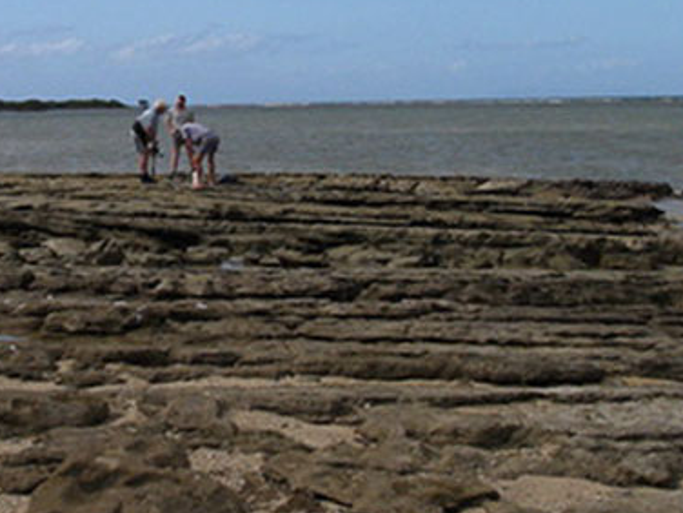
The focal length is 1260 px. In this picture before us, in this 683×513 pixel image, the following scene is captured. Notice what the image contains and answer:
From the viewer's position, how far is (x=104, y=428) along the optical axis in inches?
295

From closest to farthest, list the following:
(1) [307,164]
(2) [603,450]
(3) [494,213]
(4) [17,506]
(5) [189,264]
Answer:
(4) [17,506] → (2) [603,450] → (5) [189,264] → (3) [494,213] → (1) [307,164]

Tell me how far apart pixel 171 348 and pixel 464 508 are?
11.5 ft

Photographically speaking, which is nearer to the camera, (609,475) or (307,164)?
(609,475)

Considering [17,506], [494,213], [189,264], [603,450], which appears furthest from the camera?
[494,213]

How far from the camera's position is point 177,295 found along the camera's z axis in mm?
11328

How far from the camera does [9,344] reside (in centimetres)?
935

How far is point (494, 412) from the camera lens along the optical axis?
322 inches

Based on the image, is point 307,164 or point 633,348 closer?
point 633,348

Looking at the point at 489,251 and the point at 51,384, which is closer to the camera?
the point at 51,384

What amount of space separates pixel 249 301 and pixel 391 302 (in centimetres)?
127

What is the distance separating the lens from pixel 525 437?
300 inches

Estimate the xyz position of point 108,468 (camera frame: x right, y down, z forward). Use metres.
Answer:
(-1.14, 1.04, 6.13)

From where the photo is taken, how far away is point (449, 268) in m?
13.9

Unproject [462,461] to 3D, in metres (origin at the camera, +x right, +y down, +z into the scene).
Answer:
(0.66, 1.13, 7.18)

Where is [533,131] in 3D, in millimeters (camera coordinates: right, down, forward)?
(10319, -6776, 69266)

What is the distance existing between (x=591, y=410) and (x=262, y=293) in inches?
160

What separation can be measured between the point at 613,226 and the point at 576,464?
12481 mm

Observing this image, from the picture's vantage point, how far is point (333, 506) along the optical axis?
21.0ft

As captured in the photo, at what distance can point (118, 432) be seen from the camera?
7387 millimetres

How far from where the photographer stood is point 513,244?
15542 mm

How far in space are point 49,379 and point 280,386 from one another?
1.60m

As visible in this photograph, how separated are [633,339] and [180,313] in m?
3.62
